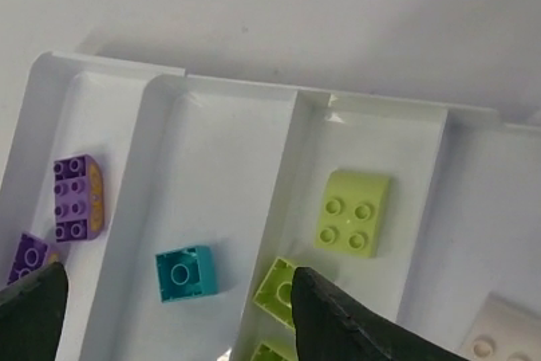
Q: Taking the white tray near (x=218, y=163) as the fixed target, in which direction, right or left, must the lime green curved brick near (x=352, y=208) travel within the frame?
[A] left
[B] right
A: A
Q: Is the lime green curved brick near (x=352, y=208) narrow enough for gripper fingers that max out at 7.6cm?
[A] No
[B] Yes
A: B
